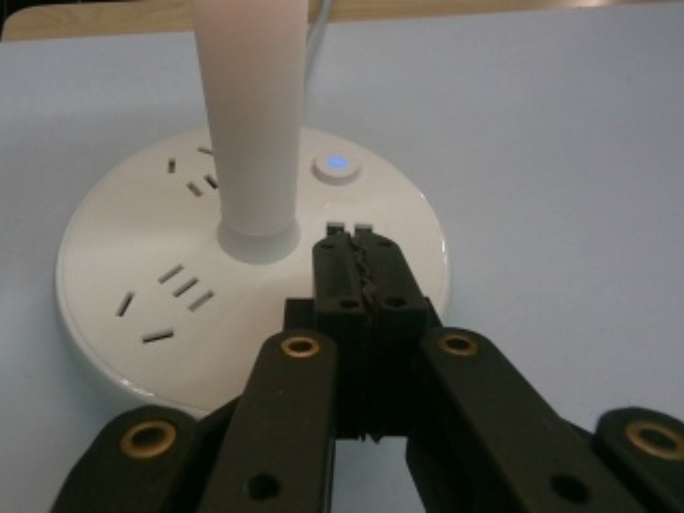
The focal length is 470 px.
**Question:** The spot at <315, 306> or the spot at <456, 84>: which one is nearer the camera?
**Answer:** The spot at <315, 306>.

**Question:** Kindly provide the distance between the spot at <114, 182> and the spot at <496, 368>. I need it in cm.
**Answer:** 13.4 cm.

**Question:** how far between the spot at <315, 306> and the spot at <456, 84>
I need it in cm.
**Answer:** 22.5 cm.

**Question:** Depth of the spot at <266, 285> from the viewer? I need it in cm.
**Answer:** 13.0 cm.

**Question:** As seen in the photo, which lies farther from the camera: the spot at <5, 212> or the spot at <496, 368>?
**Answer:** The spot at <5, 212>.

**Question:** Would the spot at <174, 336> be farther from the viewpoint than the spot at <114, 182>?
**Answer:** No.

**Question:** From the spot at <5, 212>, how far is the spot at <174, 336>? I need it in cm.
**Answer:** 11.3 cm.

